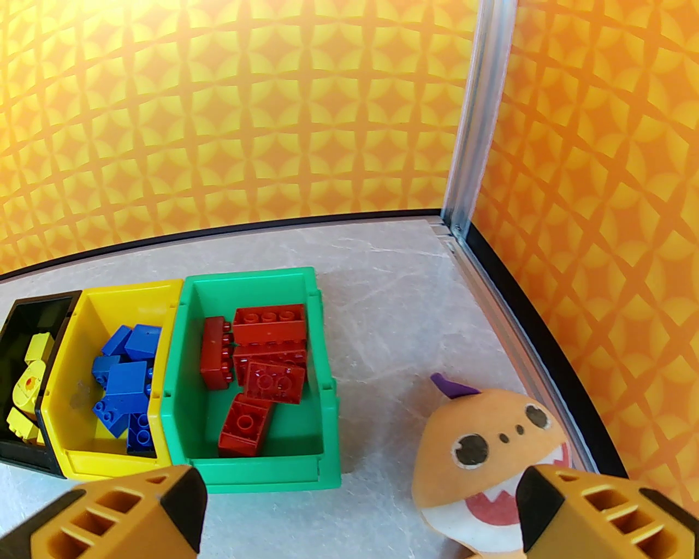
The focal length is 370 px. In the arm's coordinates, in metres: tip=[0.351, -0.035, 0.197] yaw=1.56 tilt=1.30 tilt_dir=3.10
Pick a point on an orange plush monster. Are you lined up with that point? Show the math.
Orange plush monster: at (485, 436)
Where the gripper would land if lowered vertically: (335, 557)
Error right in the picture ≈ 0.088 m
Error up in the picture ≈ 0.061 m
Picture right, in the arm's axes = (cos(yaw), sin(yaw)) = (cos(1.56), sin(1.56)) = (0.011, 1.000)
Picture up, in the arm's axes = (-sin(yaw), cos(yaw)) = (-1.000, 0.011)
Move = error right × picture right + error up × picture up = 0.088 × (0.011, 1.000) + 0.061 × (-1.000, 0.011) = (-0.060, 0.089) m
Target = tip + move = (0.351, -0.035) + (-0.060, 0.089) = (0.291, 0.054) m
Distance to move = √((-0.060)² + 0.089²) = 0.107 m
Lined up (within 0.02 m)? 0.107 ≥ 0.02, so no
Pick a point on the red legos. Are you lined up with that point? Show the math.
Red legos: at (266, 350)
Where the gripper would land if lowered vertically: (335, 557)
Error right in the picture ≈ -0.064 m
Error up in the picture ≈ 0.164 m
Picture right, in the arm's axes = (cos(yaw), sin(yaw)) = (cos(1.56), sin(1.56)) = (0.011, 1.000)
Picture up, in the arm's axes = (-sin(yaw), cos(yaw)) = (-1.000, 0.011)
Move = error right × picture right + error up × picture up = -0.064 × (0.011, 1.000) + 0.164 × (-1.000, 0.011) = (-0.165, -0.062) m
Target = tip + move = (0.351, -0.035) + (-0.165, -0.062) = (0.186, -0.097) m
Distance to move = √((-0.165)² + (-0.062)²) = 0.176 m
Lined up (within 0.02 m)? 0.176 ≥ 0.02, so no
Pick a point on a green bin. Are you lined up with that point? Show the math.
Green bin: at (257, 471)
Where the gripper would land if lowered vertically: (335, 557)
Error right in the picture ≈ -0.057 m
Error up in the picture ≈ 0.054 m
Picture right, in the arm's axes = (cos(yaw), sin(yaw)) = (cos(1.56), sin(1.56)) = (0.011, 1.000)
Picture up, in the arm's axes = (-sin(yaw), cos(yaw)) = (-1.000, 0.011)
Move = error right × picture right + error up × picture up = -0.057 × (0.011, 1.000) + 0.054 × (-1.000, 0.011) = (-0.055, -0.056) m
Target = tip + move = (0.351, -0.035) + (-0.055, -0.056) = (0.296, -0.091) m
Distance to move = √((-0.055)² + (-0.056)²) = 0.078 m
Lined up (within 0.02 m)? 0.078 ≥ 0.02, so no
